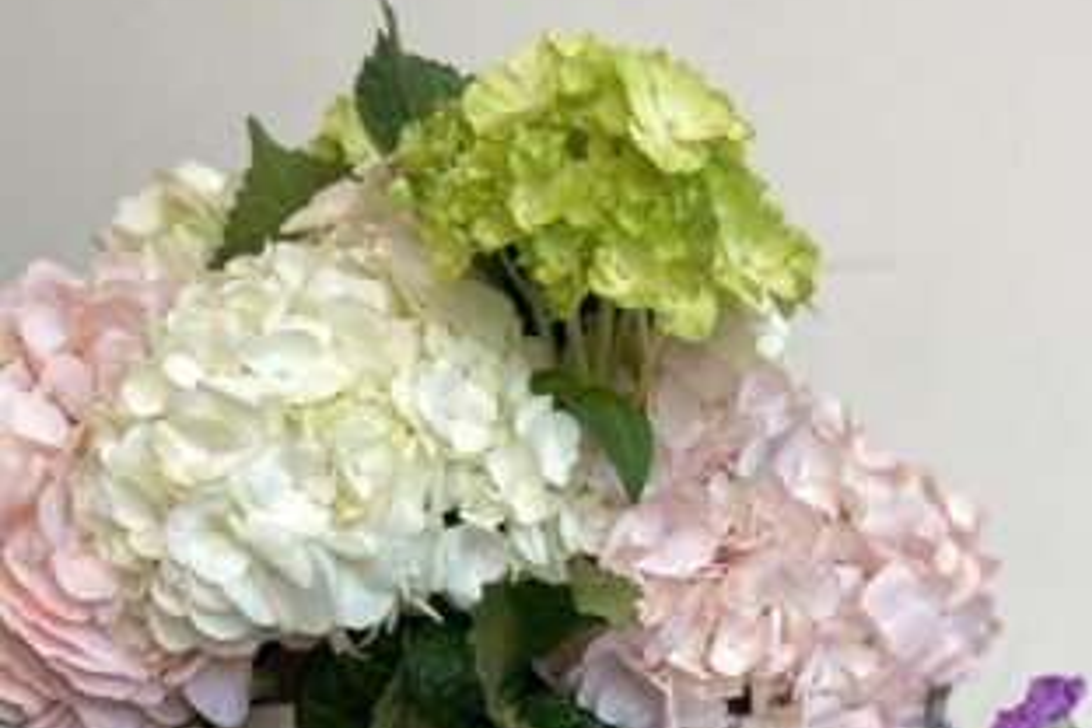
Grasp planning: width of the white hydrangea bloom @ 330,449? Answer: 0.157m.
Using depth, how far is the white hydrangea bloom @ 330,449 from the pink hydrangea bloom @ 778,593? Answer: 0.156m.
